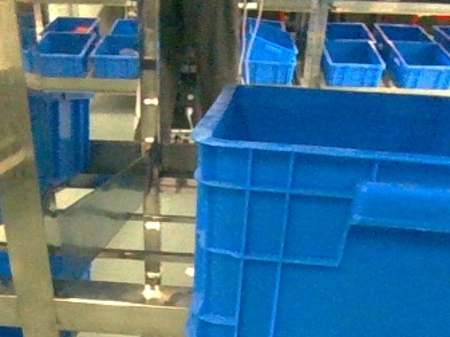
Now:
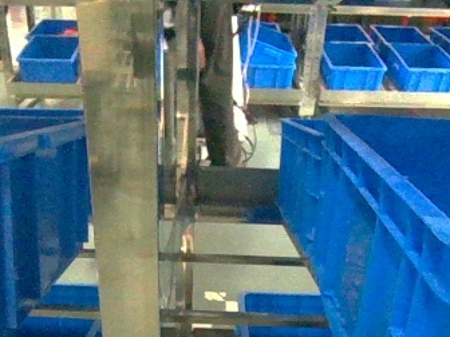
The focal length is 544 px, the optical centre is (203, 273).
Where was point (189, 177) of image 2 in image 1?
[154, 152]
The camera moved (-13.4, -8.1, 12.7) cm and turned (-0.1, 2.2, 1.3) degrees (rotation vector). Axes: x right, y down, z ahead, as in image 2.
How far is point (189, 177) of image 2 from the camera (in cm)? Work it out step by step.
Same point in image 1: (154, 152)
Lens distortion: small
Corrected for the turn = (154, 152) rotated by (0.1, -2.2, -1.3) degrees = (130, 152)
Disparity in x = 130 - 189 = -59 px
Pixels from centre = 130 - 203 = -73 px
Depth = (focal length · move right - pixels from centre · move ahead) / disparity = (544 · (-13.4) - (-73) · 12.7) / (-59) = (-7289.6 - (-927.1)) / (-59) = -6362.5 / (-59) = 107.8 cm
